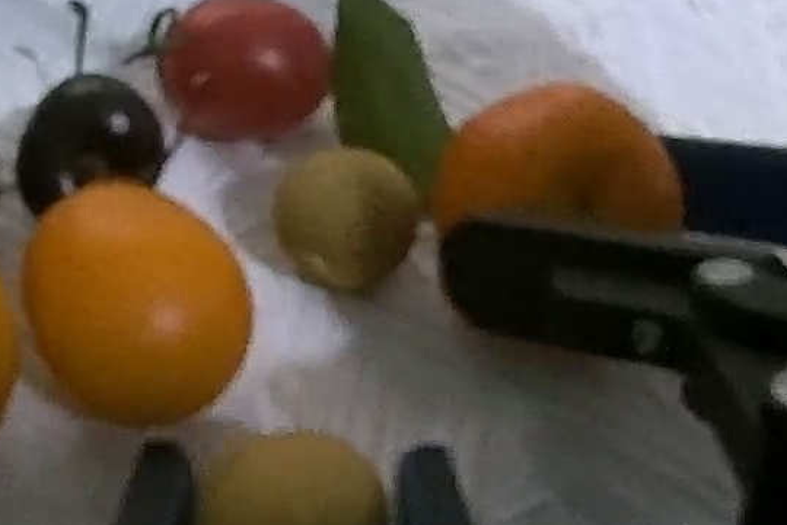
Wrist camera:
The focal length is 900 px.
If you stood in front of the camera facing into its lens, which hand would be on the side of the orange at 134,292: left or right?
right

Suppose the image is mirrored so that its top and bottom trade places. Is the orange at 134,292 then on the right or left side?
left

